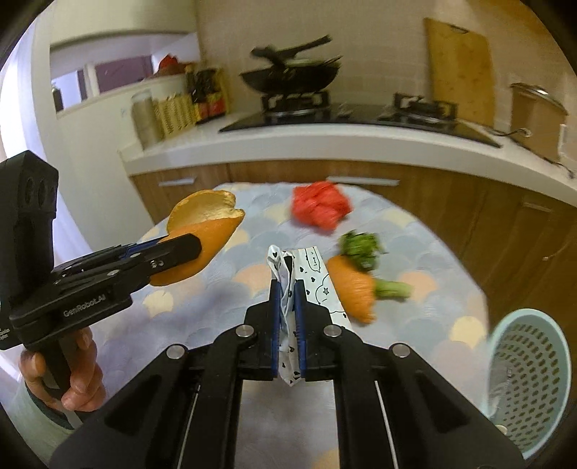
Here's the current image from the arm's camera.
Depth estimate for the red bag located at (319,204), please. [m] Tell me briefly.
=> Maybe 0.314 m.
width of the red bag located at (319,204)? [m] Answer in a sentence.
=> It measures about 0.089 m.
